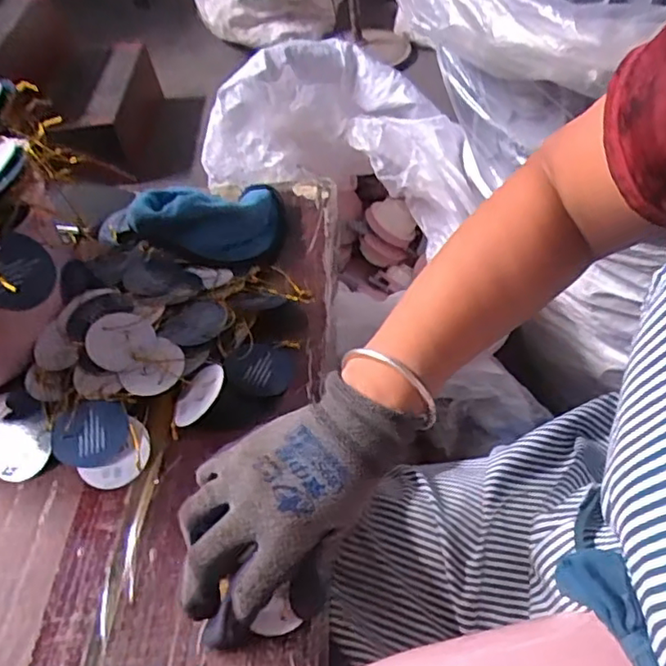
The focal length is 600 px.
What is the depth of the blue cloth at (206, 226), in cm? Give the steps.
Edge pixels: (128, 229), (285, 225)
True size ≈ 15.5 cm
Size in the image = √((285 − 128)² + (229 − 225)²) = 157 px
Depth = focal length × true size / size in the image = 600 × 15.5 / 157 = 59.2 cm
